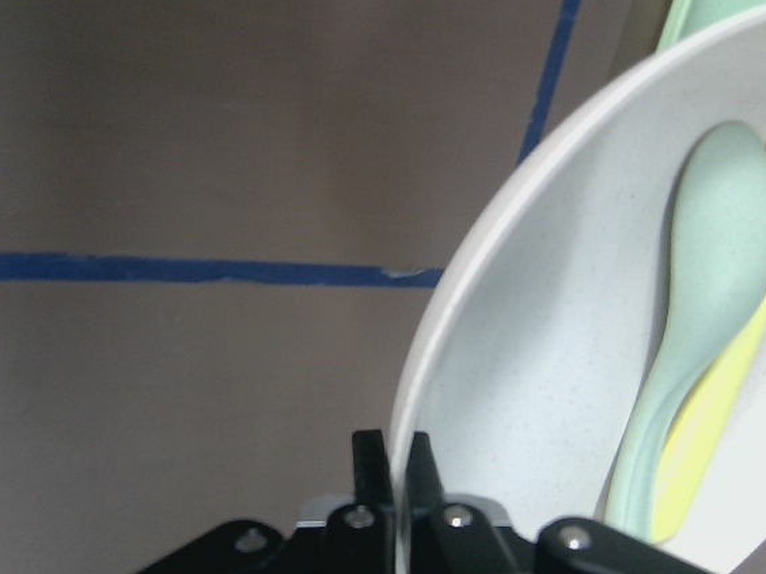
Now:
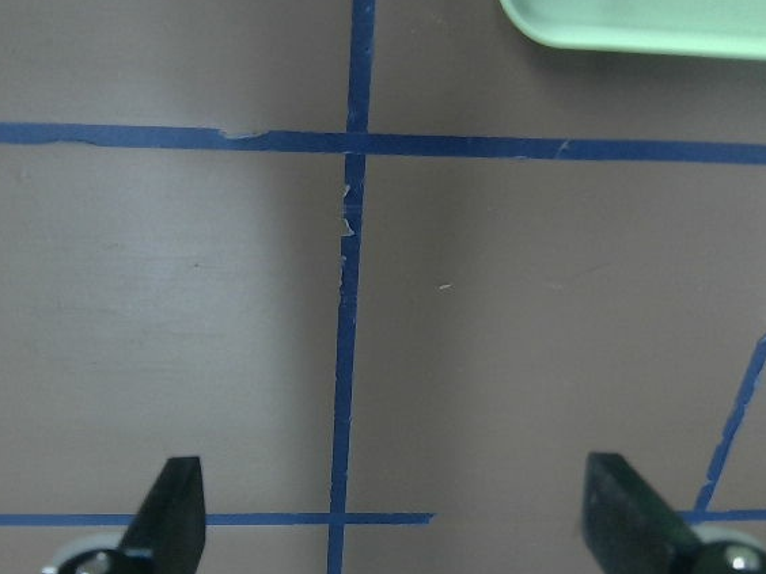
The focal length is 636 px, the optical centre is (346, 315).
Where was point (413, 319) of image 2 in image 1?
hidden
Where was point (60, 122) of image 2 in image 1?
[231, 259]
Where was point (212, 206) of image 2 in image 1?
[359, 342]
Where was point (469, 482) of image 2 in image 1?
hidden
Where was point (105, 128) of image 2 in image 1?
[277, 266]
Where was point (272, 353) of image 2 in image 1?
hidden
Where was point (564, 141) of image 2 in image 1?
hidden
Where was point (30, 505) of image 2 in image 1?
out of view
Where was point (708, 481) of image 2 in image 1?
hidden
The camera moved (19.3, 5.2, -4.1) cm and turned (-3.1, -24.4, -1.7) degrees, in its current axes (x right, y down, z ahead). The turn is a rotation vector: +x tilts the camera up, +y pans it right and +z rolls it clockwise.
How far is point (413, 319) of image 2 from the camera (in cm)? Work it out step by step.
In image 1: hidden, so can't triangulate
Estimated depth ~ 34.3 cm
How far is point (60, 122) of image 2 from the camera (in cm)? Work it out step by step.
In image 1: (231, 259)
Lens distortion: small
Without the rotation = (231, 259) rotated by (3.1, 24.4, 1.7) degrees = (509, 223)
Parallax in x = 509 - 60 = 449 px
Pixels from centre = 509 - 346 = 163 px
Depth = (focal length * move right - pixels from centre * move ahead) / parallax = (636 * 19.3 - 163 * (-4.1)) / 449 = (12274.8 - (-668.3)) / 449 = 12943.1 / 449 = 28.8 cm
